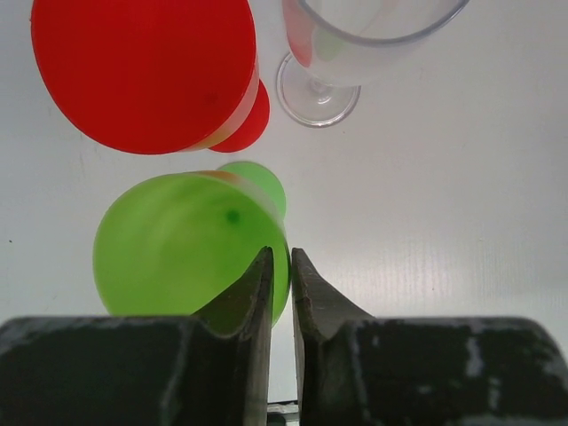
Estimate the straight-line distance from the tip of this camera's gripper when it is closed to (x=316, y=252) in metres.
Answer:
0.169

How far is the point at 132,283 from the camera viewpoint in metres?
0.154

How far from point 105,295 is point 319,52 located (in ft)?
0.426

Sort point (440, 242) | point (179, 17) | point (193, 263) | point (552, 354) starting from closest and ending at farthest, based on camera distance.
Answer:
point (552, 354)
point (179, 17)
point (193, 263)
point (440, 242)

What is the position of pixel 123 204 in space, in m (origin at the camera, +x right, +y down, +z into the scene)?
(-0.070, -0.004, 0.147)

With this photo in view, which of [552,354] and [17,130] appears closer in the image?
[552,354]

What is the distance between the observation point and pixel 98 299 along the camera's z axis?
1.071ft

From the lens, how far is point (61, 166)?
30.4cm

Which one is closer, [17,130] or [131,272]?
[131,272]

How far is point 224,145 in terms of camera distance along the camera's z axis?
0.297 m

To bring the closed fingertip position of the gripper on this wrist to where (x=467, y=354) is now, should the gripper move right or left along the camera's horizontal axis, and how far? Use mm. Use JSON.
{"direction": "right", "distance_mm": 19}

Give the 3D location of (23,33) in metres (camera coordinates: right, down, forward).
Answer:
(-0.219, -0.150, 0.285)

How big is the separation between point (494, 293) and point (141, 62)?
339 millimetres

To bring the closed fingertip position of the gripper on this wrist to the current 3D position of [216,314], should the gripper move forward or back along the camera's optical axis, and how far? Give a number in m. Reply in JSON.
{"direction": "back", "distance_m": 0.070}

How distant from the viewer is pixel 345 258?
12.42 inches

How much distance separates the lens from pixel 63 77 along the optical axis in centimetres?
13.2

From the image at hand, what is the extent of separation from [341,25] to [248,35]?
187 millimetres

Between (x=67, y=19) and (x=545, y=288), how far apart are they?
1.322 ft

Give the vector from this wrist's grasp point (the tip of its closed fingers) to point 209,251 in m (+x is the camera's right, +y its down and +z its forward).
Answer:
(-0.036, 0.001, 0.025)

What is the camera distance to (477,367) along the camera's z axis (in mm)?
31

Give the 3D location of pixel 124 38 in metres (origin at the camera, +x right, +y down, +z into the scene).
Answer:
(-0.066, -0.071, 0.139)

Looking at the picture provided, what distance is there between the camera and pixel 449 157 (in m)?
0.299

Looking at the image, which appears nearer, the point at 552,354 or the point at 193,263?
the point at 552,354

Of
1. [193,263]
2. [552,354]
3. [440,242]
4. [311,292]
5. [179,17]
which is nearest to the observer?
[552,354]

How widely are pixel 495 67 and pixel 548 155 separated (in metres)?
0.090

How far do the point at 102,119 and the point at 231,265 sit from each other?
0.289 feet

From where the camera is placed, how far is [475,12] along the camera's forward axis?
279mm
